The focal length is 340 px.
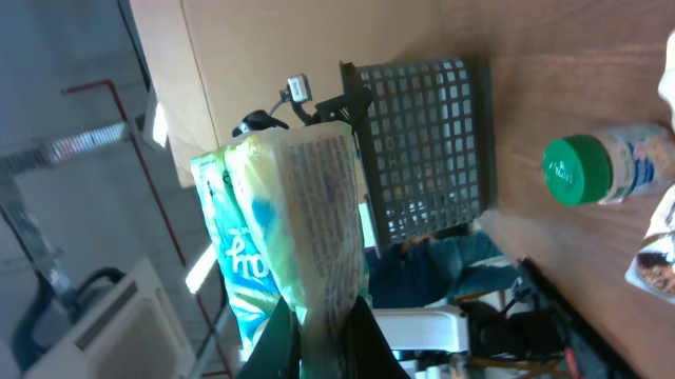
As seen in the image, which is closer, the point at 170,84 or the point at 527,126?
the point at 527,126

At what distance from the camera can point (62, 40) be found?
2.822m

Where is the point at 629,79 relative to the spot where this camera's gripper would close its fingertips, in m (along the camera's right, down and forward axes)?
(0.276, -0.137, 0.222)

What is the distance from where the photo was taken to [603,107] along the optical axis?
0.354m

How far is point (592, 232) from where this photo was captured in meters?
0.411

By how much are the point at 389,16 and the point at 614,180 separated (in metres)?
0.775

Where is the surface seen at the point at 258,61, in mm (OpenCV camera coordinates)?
(-208, -349, 938)

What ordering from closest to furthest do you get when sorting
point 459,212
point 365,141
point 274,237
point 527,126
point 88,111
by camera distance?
point 274,237
point 527,126
point 365,141
point 459,212
point 88,111

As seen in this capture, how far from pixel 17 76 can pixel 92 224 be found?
1.372 metres

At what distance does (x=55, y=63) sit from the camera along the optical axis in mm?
2854

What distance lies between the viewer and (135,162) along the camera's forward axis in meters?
3.107

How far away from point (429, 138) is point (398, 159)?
0.074 meters

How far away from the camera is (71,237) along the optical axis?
3.121 m

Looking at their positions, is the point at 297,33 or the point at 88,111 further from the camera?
the point at 88,111

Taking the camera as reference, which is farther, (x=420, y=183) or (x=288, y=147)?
(x=420, y=183)

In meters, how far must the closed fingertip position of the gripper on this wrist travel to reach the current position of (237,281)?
0.028

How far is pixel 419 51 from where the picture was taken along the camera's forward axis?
924 mm

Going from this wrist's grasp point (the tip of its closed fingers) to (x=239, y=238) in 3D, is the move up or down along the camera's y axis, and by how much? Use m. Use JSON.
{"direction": "up", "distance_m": 0.021}

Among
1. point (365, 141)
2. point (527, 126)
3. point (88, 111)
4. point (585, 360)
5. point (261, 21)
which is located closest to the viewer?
point (585, 360)

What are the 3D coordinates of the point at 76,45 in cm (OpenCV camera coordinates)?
(-217.0, -120.0, 284.7)

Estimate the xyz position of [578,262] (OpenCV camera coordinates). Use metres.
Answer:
(0.324, 0.099, 0.450)

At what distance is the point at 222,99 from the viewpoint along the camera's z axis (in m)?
0.962

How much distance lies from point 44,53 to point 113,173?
1.101 meters

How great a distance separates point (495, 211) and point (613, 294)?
1.075 feet

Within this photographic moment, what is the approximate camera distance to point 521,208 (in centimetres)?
58.9

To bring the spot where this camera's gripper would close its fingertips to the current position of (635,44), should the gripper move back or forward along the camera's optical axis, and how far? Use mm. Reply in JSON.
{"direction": "forward", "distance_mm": 209}

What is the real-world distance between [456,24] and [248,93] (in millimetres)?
558
